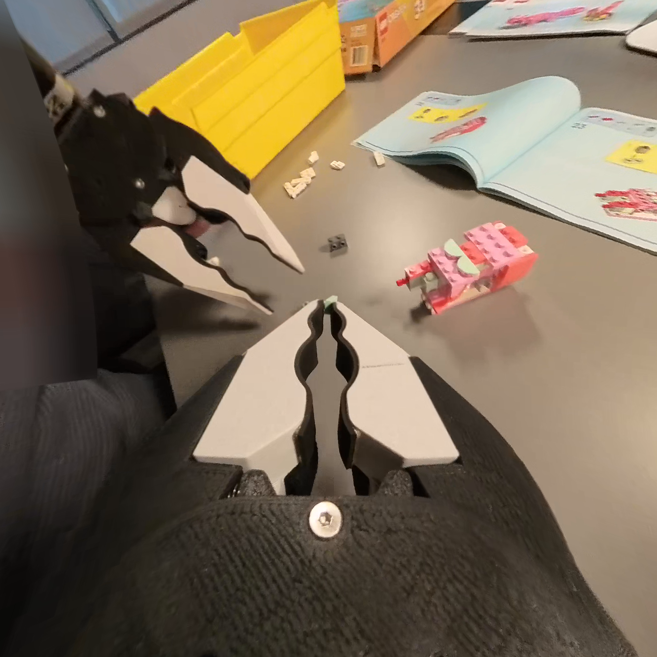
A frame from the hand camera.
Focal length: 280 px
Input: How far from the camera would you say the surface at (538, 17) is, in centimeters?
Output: 36.5 cm
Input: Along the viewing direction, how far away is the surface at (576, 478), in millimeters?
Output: 127 mm
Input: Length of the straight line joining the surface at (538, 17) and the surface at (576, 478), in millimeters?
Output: 561 mm
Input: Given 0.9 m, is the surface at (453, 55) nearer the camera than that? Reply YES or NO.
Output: YES
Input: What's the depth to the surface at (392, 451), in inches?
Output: 2.6 in
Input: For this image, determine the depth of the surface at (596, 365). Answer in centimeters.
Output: 14.8 cm
